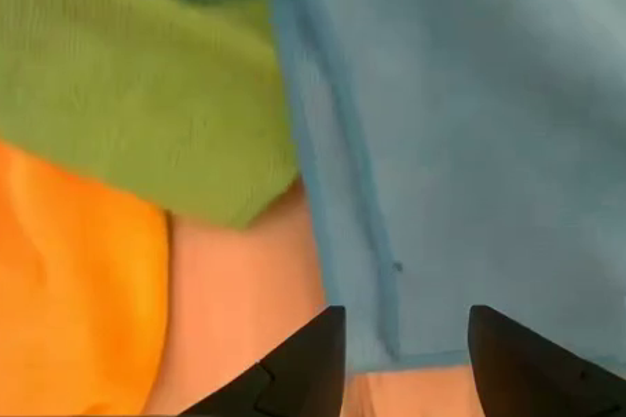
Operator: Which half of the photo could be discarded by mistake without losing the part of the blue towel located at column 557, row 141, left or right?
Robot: Left.
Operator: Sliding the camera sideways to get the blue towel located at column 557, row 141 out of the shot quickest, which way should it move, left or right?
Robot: Left.
